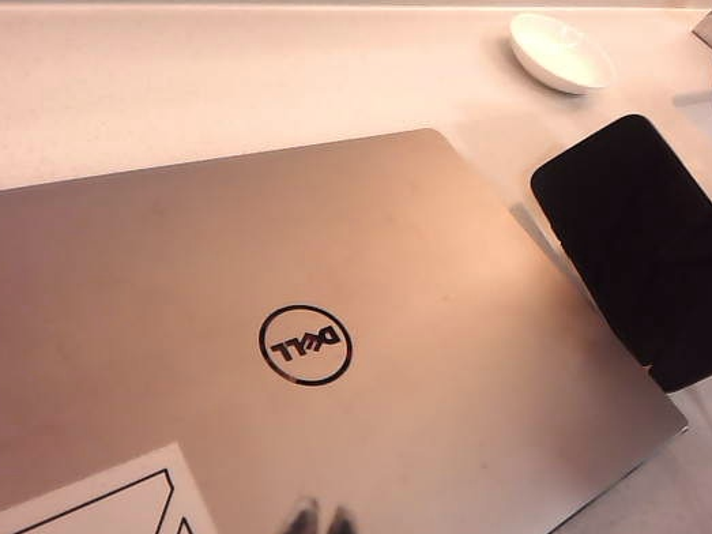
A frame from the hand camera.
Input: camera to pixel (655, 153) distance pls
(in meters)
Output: 0.353 meters.
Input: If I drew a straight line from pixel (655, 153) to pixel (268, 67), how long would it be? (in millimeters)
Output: 247 millimeters.
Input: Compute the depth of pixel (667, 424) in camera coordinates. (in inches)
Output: 11.6 inches.
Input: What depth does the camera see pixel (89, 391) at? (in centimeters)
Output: 22.1 centimeters.
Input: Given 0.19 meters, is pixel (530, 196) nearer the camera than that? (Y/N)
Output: N.
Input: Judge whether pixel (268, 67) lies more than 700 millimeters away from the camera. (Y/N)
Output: N.
